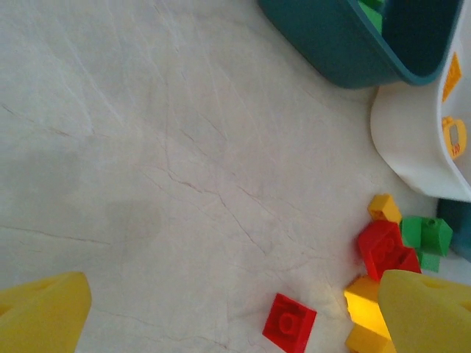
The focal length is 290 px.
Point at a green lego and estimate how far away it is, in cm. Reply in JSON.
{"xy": [437, 233], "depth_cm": 29.3}
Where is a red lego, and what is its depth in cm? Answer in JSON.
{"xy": [290, 321], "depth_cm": 20.0}
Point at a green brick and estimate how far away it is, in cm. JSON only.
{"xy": [411, 224], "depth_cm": 29.2}
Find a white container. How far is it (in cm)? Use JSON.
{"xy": [408, 113], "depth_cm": 23.3}
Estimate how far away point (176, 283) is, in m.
0.174
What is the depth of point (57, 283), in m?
0.079
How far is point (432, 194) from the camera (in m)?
0.292
